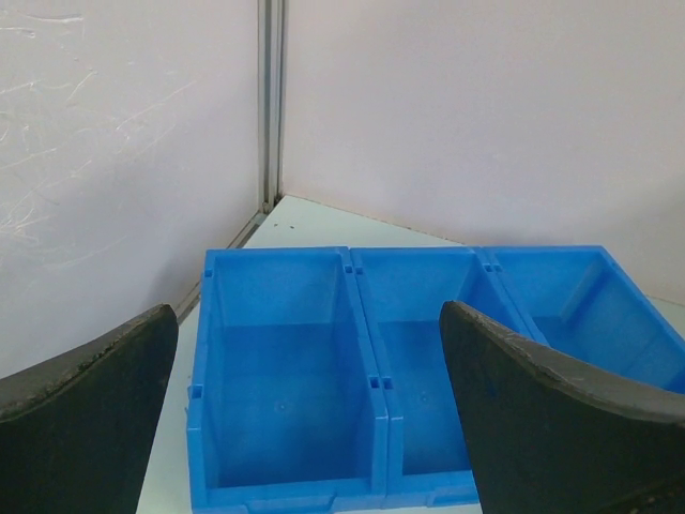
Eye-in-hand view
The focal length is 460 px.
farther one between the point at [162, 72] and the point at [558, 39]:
the point at [558, 39]
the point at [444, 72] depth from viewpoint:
24.2 inches
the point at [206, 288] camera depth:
17.8 inches
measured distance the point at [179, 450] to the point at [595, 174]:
23.9 inches
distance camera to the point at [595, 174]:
24.8 inches
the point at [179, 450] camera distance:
16.9 inches
